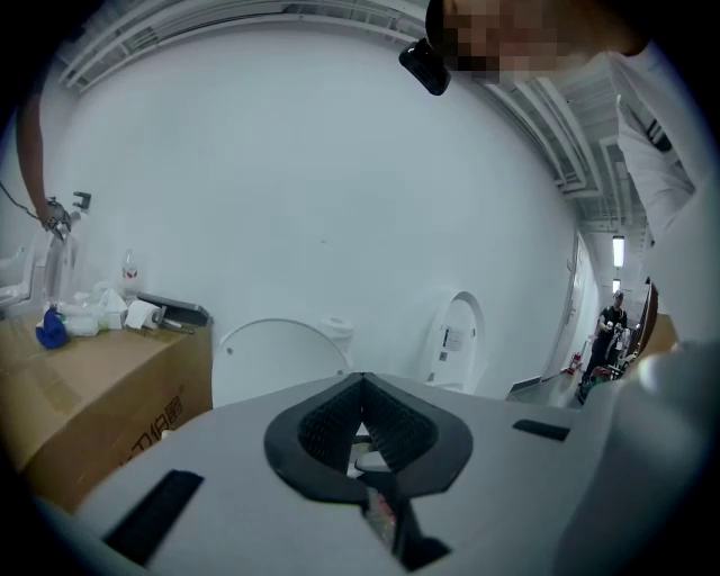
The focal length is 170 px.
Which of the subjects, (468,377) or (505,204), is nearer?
(468,377)

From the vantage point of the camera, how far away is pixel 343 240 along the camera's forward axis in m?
0.65

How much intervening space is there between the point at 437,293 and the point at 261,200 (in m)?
0.86

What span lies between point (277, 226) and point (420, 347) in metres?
0.83

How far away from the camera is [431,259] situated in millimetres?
750

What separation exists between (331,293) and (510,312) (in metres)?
1.21

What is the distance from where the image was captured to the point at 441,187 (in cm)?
72.8

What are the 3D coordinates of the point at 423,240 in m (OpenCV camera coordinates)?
(0.289, -0.220, 0.730)

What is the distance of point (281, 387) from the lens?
358mm

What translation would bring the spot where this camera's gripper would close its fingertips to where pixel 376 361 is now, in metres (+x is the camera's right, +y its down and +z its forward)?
(0.066, 0.283, 0.627)

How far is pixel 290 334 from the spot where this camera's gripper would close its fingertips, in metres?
0.31

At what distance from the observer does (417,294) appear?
2.463ft

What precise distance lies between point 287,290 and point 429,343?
61.9cm

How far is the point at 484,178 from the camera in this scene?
0.80 meters

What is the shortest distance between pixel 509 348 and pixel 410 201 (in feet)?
4.19

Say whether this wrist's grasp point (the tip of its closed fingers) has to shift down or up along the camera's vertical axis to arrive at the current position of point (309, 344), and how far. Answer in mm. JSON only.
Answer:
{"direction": "down", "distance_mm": 78}

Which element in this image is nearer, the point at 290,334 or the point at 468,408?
the point at 468,408

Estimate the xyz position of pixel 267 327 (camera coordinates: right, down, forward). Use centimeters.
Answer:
(-21.1, 9.0, 35.3)

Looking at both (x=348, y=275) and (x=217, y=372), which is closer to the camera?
(x=217, y=372)

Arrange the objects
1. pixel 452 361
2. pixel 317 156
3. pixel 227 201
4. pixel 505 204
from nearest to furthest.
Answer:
pixel 227 201
pixel 317 156
pixel 452 361
pixel 505 204

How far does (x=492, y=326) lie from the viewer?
0.91 metres

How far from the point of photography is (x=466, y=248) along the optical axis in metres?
0.80

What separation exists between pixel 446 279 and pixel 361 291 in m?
0.43

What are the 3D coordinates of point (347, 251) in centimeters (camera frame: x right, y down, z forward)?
(-5.1, -14.6, 65.8)

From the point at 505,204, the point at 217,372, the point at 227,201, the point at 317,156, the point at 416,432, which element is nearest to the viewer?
the point at 416,432

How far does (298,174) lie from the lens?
582mm

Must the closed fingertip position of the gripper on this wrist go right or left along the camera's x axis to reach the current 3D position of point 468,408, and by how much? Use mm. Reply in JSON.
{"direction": "right", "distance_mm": 38}
